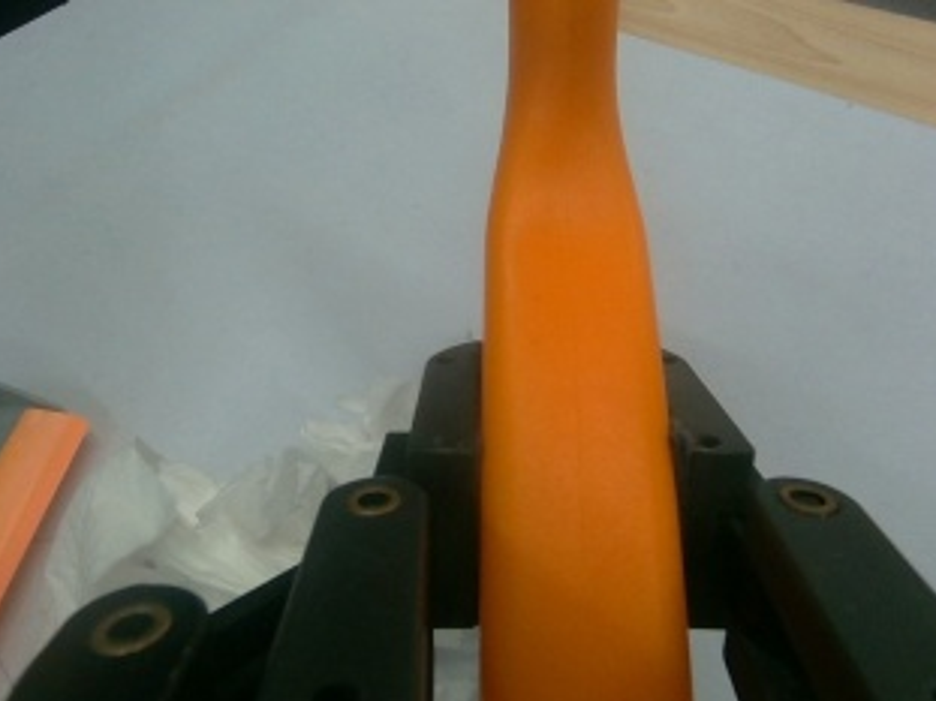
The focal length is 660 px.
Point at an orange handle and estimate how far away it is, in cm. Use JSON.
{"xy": [585, 639], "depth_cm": 6.7}
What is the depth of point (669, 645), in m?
0.068
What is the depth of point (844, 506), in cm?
7.0
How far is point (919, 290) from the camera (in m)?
0.183
